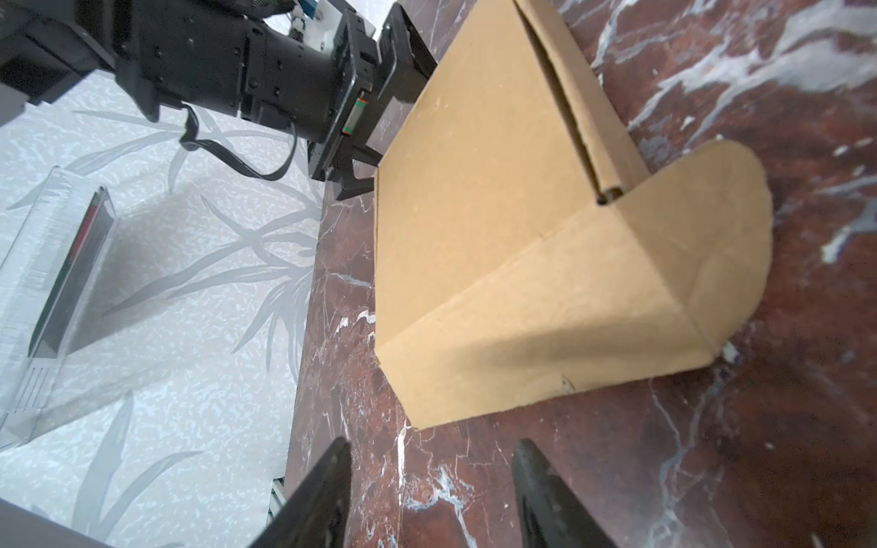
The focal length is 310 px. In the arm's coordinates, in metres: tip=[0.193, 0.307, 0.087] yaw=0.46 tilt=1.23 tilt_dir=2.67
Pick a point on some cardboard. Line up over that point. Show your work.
Cardboard: at (540, 293)
Going straight down, the gripper lands at: (578, 439)
Error right in the picture ≈ 0.025 m (as if seen from straight overhead; perspective puts the point's pixel left of the landing spot)
Error up in the picture ≈ 0.047 m
Picture right, in the arm's axes = (cos(yaw), sin(yaw)) = (cos(0.46), sin(0.46)) = (0.896, 0.444)
Picture up, in the arm's axes = (-sin(yaw), cos(yaw)) = (-0.444, 0.896)
Move = error right · picture right + error up · picture up = 0.025 · (0.896, 0.444) + 0.047 · (-0.444, 0.896) = (0.002, 0.053) m
Goal = tip + move = (0.193, 0.307) + (0.002, 0.053) = (0.195, 0.360) m
Length of the move = √(0.002² + 0.053²) = 0.053 m
Lined up before the move (within 0.02 m)? 0.053 ≥ 0.02, so no
